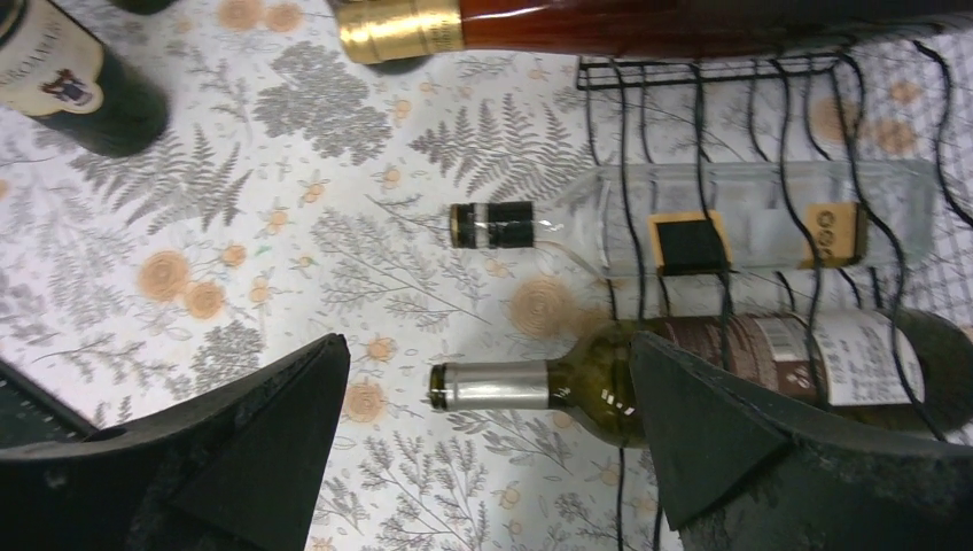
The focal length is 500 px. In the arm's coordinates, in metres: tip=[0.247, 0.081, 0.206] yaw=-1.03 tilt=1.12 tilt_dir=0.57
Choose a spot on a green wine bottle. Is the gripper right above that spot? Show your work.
Green wine bottle: pixel (578, 383)
Where the gripper would land: (509, 370)
Gap right in the image ≈ 0.039 m
Gap up in the image ≈ -0.008 m
Image right, in the arm's axes = (cos(yaw), sin(yaw)) = (cos(-1.03), sin(-1.03)) = (0.515, -0.857)
Image up, in the arm's axes = (-sin(yaw), cos(yaw)) = (0.857, 0.515)
Move = gap right * image right + gap up * image up = 0.039 * (0.515, -0.857) + (-0.008) * (0.857, 0.515) = (0.013, -0.038) m
Goal = tip + move = (0.247, 0.081) + (0.013, -0.038) = (0.260, 0.043) m
Length of the move = sqrt(0.013^2 + (-0.038)^2) = 0.040 m
Lined up (within 0.02 m)? 0.040 >= 0.02, so no
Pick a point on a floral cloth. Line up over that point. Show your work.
Floral cloth: pixel (234, 243)
Where the gripper would land: (509, 370)
Gap right in the image ≈ -0.213 m
Gap up in the image ≈ 0.102 m
Image right, in the arm's axes = (cos(yaw), sin(yaw)) = (cos(-1.03), sin(-1.03)) = (0.515, -0.857)
Image up, in the arm's axes = (-sin(yaw), cos(yaw)) = (0.857, 0.515)
Move = gap right * image right + gap up * image up = -0.213 * (0.515, -0.857) + 0.102 * (0.857, 0.515) = (-0.022, 0.235) m
Goal = tip + move = (0.247, 0.081) + (-0.022, 0.235) = (0.225, 0.316) m
Length of the move = sqrt((-0.022)^2 + 0.235^2) = 0.236 m
Lined up before moving (within 0.02 m)? 0.236 >= 0.02, so no
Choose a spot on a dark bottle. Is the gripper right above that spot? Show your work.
Dark bottle: pixel (663, 29)
Where the gripper would land: (509, 370)
Gap right in the image ≈ 0.080 m
Gap up in the image ≈ 0.154 m
Image right, in the arm's axes = (cos(yaw), sin(yaw)) = (cos(-1.03), sin(-1.03)) = (0.515, -0.857)
Image up, in the arm's axes = (-sin(yaw), cos(yaw)) = (0.857, 0.515)
Move = gap right * image right + gap up * image up = 0.080 * (0.515, -0.857) + 0.154 * (0.857, 0.515) = (0.173, 0.011) m
Goal = tip + move = (0.247, 0.081) + (0.173, 0.011) = (0.420, 0.092) m
Length of the move = sqrt(0.173^2 + 0.011^2) = 0.173 m
Lined up (within 0.02 m)? 0.173 >= 0.02, so no
